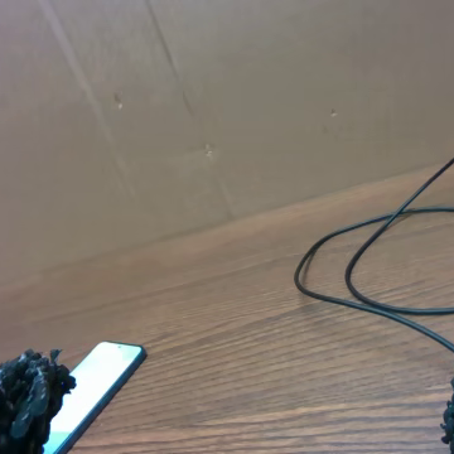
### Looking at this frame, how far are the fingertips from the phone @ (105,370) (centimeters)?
37.0

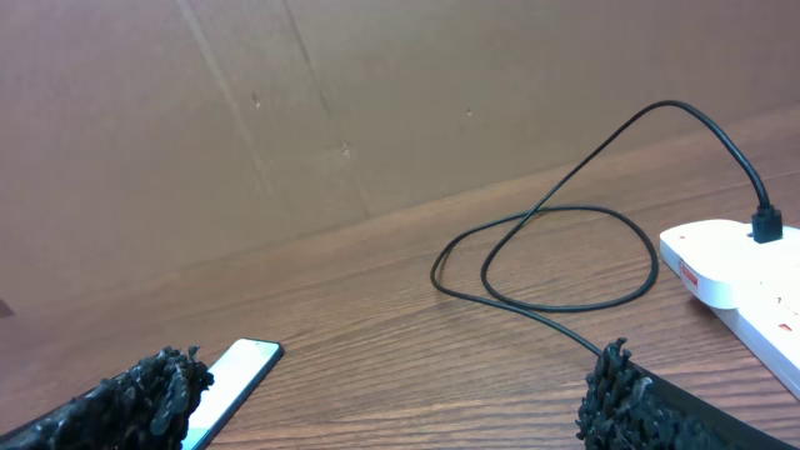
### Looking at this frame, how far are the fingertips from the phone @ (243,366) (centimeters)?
37.0

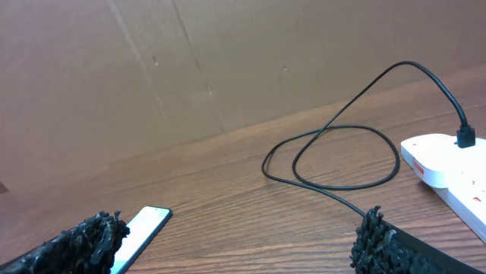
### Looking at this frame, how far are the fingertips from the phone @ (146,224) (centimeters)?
36.9

